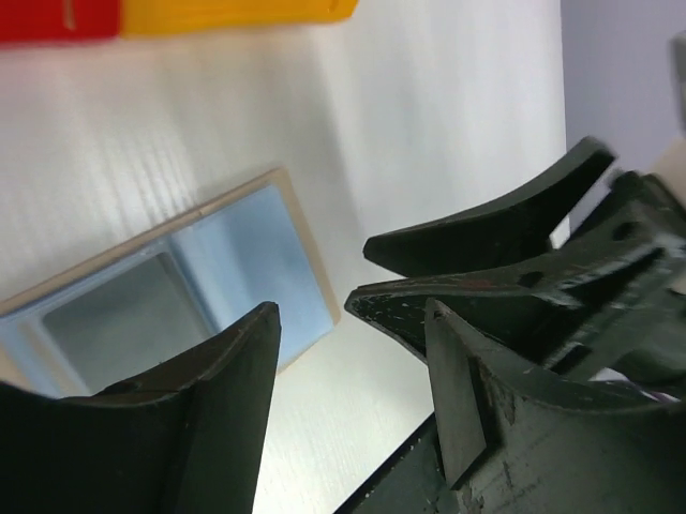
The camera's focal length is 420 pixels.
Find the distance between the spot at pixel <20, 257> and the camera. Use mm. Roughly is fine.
156 millimetres

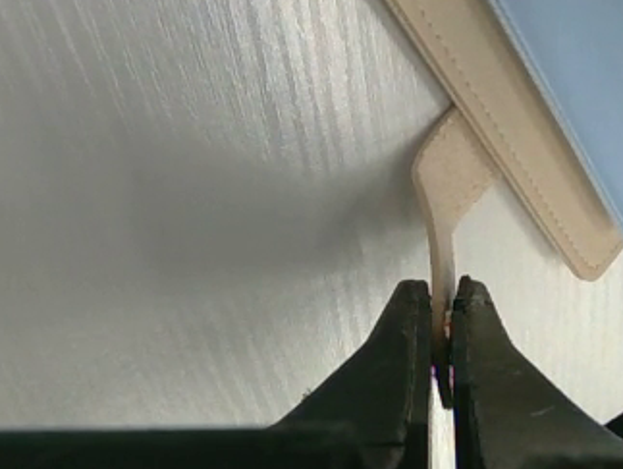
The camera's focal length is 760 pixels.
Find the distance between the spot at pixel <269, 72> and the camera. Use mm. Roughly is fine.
129 millimetres

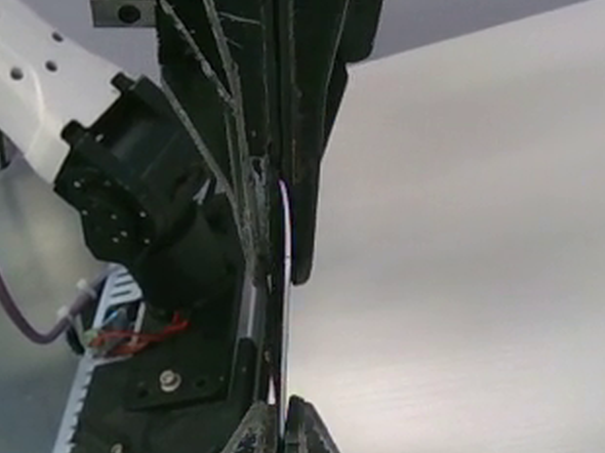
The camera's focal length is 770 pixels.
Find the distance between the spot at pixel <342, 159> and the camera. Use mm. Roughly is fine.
603 millimetres

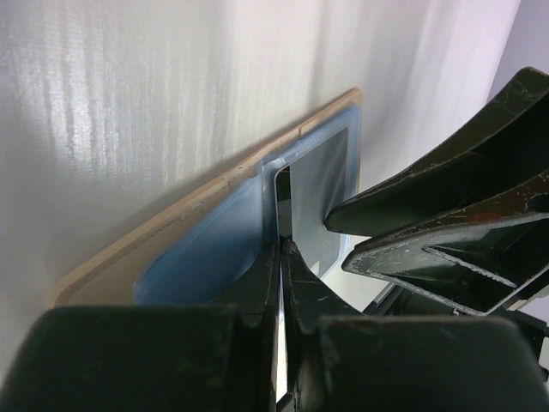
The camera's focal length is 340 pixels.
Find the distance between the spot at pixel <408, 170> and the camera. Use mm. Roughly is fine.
165 millimetres

